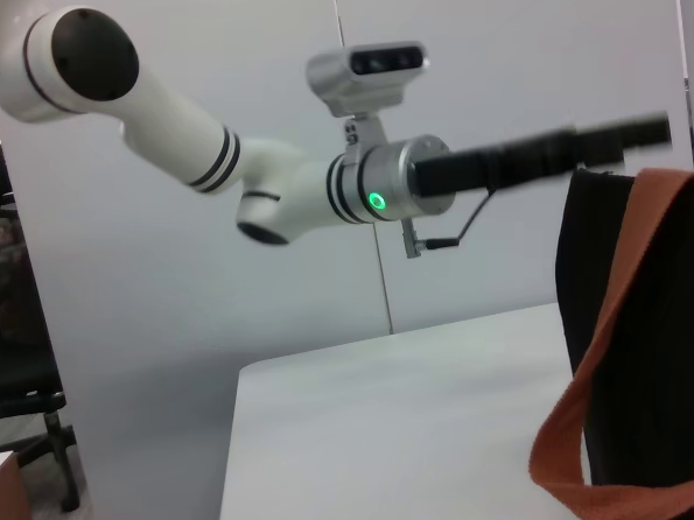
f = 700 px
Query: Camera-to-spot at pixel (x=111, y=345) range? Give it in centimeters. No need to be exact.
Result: 84 cm
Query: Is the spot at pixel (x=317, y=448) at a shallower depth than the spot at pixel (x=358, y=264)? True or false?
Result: true
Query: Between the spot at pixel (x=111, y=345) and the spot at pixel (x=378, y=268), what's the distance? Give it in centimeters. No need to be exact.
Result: 33 cm
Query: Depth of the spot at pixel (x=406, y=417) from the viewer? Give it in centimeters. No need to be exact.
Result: 60 cm
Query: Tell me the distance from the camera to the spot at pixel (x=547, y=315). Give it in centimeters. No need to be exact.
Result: 83 cm
